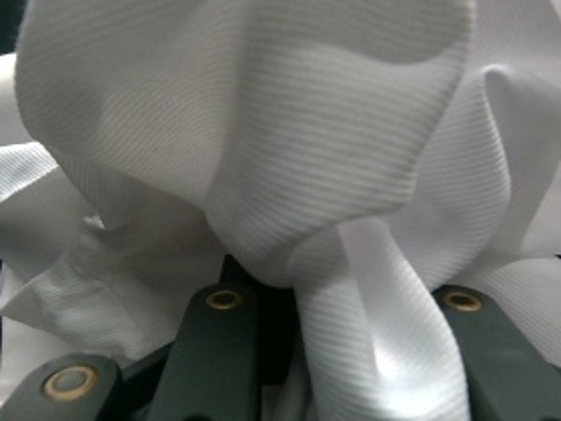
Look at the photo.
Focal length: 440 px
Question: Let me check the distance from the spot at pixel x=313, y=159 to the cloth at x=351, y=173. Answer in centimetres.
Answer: 0.6 centimetres.

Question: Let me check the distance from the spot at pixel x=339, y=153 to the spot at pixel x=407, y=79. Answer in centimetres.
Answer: 1.4 centimetres.

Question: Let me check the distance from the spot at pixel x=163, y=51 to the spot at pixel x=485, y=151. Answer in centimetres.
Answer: 5.9 centimetres.

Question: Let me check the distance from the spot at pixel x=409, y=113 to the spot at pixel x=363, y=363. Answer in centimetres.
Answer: 3.5 centimetres.

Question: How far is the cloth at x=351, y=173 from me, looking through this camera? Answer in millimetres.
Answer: 62 millimetres.

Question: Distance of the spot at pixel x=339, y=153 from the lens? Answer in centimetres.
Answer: 6.1 centimetres.

